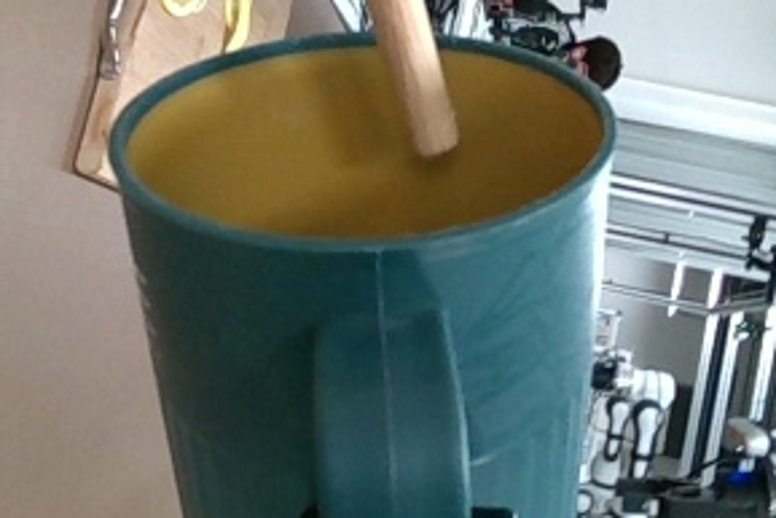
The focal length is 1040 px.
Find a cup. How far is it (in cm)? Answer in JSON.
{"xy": [369, 315], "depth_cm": 13.2}
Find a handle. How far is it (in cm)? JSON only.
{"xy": [388, 401], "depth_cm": 12.2}
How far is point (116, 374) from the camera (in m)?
0.793
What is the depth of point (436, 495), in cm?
11.9
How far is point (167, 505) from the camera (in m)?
0.982
